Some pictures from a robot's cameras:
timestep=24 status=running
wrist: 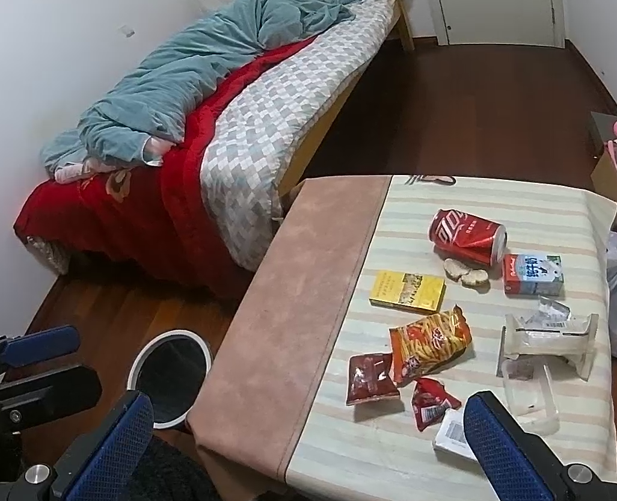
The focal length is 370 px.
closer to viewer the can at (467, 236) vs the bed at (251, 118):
can
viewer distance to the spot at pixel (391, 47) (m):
2.392
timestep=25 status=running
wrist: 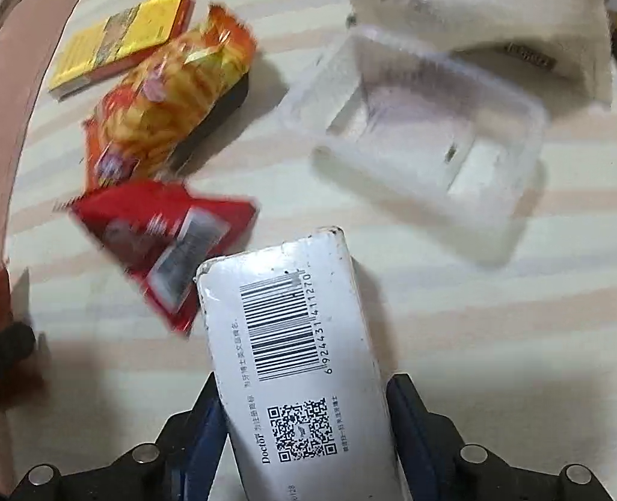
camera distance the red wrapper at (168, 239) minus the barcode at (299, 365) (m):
0.043
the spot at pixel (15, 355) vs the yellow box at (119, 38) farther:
yellow box at (119, 38)
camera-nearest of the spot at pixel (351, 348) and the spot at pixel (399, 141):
spot at pixel (351, 348)
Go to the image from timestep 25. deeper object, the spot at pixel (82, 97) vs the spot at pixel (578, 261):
spot at pixel (82, 97)
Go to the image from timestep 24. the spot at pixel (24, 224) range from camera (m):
1.465
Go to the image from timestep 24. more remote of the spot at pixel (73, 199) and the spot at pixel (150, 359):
spot at pixel (73, 199)
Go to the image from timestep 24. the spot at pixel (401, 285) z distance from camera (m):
0.529
